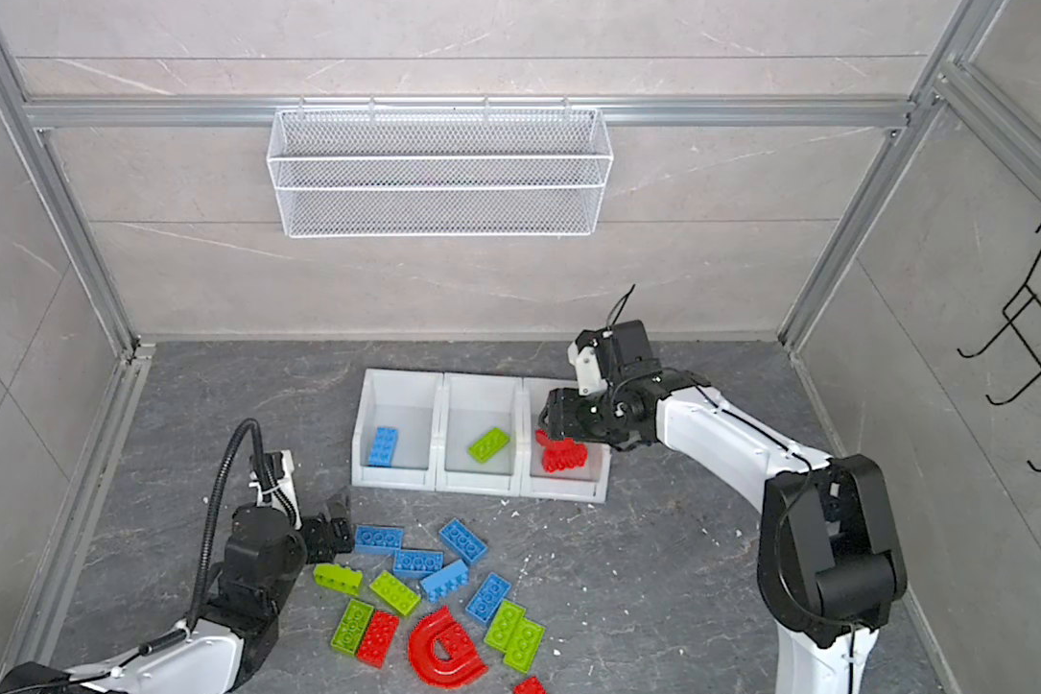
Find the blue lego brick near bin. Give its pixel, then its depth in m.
(383, 446), 1.066 m
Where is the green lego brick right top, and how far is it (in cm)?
(486, 447), 107.7 cm
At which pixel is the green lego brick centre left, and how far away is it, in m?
(388, 586), 0.921 m
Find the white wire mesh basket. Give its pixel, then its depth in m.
(328, 182), 0.956 m
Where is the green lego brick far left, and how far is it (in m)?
(324, 573), 0.923 m
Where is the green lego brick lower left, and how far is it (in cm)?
(349, 628), 88.7 cm
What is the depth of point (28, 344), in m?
0.987
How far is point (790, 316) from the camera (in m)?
1.237
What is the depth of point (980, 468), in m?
0.869
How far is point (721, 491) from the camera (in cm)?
103.9
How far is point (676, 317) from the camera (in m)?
1.244
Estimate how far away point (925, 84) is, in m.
0.907
